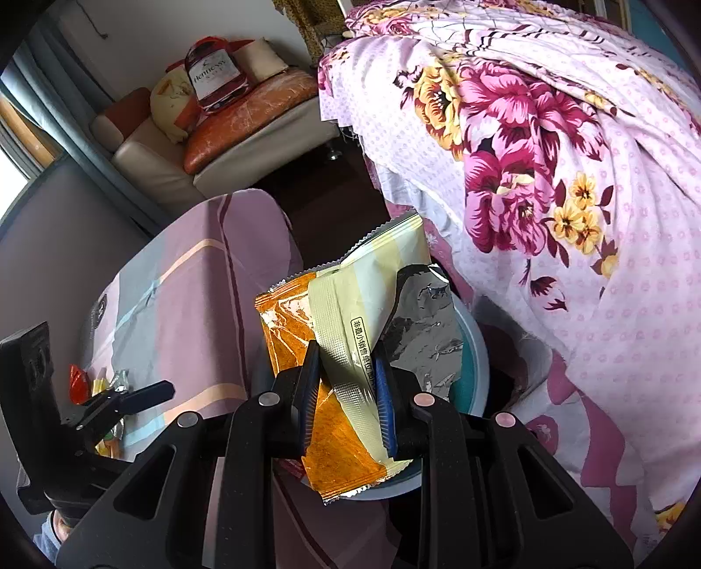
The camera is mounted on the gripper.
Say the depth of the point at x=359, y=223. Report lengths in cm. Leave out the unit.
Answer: 96.0
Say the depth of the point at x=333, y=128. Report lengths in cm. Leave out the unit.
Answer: 100.1
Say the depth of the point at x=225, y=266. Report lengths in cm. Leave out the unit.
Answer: 33.3
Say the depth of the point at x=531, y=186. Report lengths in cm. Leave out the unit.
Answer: 15.9
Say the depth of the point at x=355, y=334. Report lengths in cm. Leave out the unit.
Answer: 11.3
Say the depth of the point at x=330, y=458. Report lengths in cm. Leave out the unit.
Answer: 11.6
